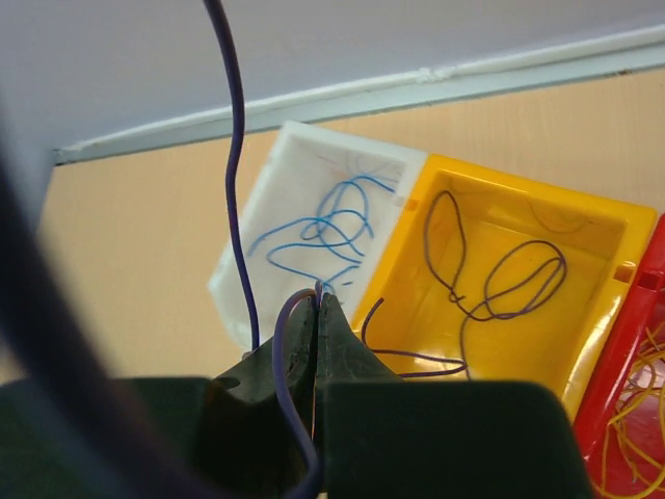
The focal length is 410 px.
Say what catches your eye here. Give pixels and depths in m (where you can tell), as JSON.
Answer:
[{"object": "yellow bin", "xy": [414, 234], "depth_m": 0.248}, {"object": "dark purple wire", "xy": [278, 359]}]

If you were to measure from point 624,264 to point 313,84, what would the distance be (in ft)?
1.045

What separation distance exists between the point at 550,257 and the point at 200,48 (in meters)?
0.344

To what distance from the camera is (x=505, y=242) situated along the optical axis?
285 millimetres

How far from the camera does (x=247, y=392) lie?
64 millimetres

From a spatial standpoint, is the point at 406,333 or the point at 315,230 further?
the point at 315,230

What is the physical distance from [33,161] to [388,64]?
593 mm

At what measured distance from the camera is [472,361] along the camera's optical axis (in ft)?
0.912

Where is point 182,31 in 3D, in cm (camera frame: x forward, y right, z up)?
(35.4, -13.3, 19.2)

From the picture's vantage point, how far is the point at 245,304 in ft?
1.085

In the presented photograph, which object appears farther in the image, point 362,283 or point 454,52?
point 454,52

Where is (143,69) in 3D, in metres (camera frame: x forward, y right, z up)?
(0.416, -0.195, 0.187)

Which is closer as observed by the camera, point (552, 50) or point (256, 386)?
point (256, 386)

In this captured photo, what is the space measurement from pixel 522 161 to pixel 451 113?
7.2 centimetres

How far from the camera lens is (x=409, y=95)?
1.217 ft

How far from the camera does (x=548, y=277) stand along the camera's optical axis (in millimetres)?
268

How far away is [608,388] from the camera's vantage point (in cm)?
18.1

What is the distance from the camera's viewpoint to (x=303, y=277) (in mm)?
356
